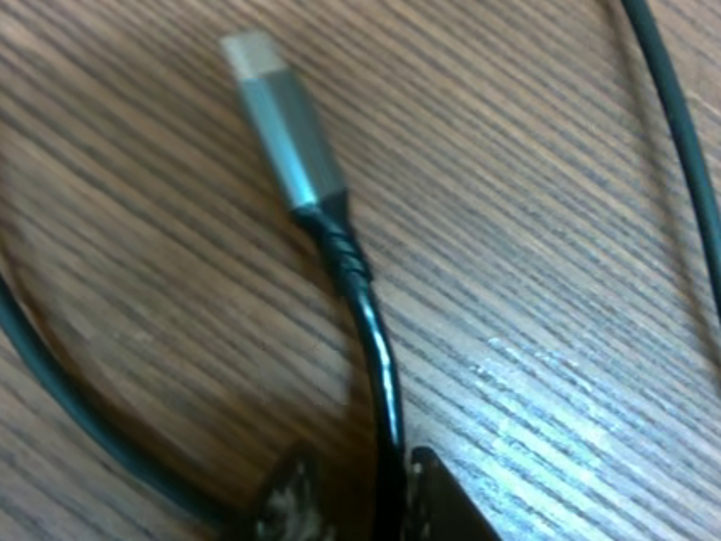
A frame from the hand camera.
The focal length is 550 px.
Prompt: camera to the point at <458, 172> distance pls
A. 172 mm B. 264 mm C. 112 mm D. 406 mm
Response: C

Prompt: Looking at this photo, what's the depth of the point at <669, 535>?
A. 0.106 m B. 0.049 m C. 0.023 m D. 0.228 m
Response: A

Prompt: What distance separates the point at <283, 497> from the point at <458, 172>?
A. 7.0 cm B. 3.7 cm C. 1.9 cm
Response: A

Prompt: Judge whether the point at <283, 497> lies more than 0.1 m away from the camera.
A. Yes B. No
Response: B

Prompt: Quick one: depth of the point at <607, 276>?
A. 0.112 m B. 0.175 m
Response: A

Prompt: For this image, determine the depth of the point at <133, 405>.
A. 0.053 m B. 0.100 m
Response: B

